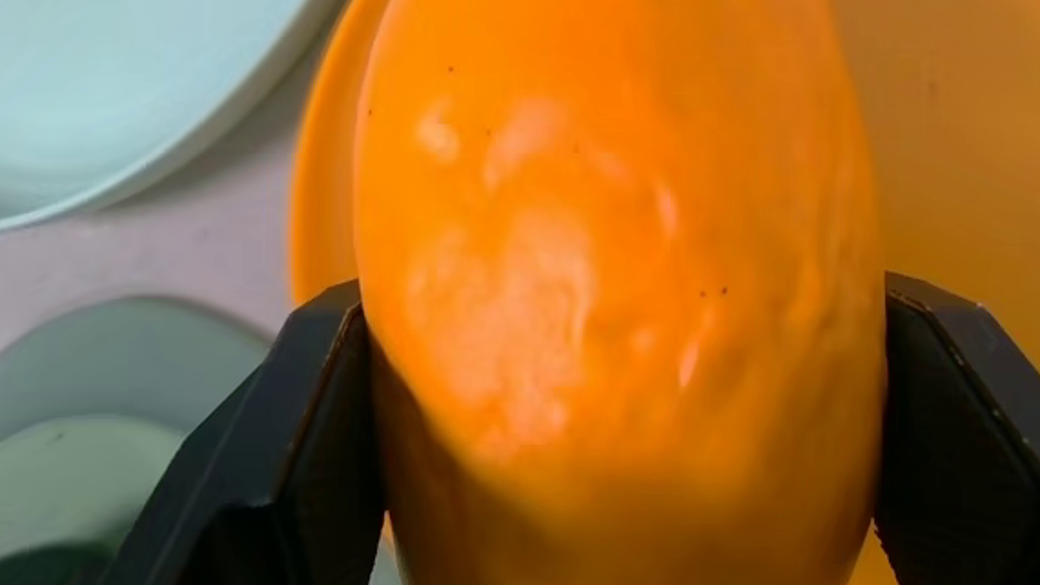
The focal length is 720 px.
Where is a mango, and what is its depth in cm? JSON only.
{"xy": [620, 245], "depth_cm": 6.0}
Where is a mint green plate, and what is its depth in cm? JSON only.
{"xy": [86, 405], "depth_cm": 17.0}
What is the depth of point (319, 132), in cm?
14.8
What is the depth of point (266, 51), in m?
0.154
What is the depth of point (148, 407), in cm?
16.6
